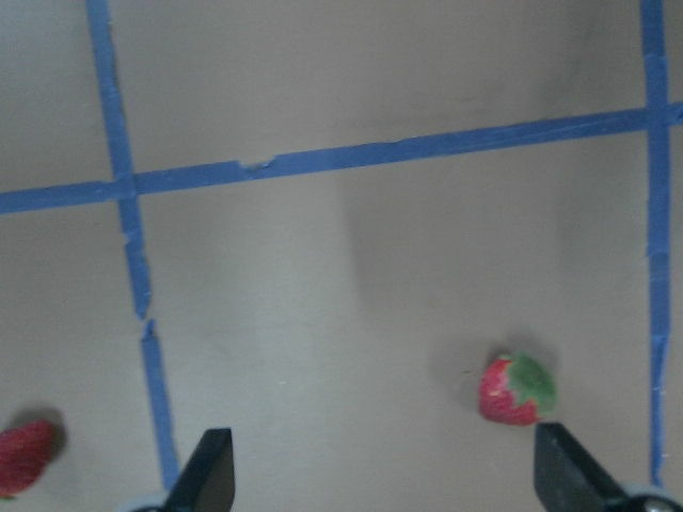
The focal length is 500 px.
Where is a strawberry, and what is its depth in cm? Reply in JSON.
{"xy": [515, 388], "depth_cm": 21.4}
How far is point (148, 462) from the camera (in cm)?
24.7
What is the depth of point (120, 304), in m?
0.236
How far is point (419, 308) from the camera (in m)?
0.235
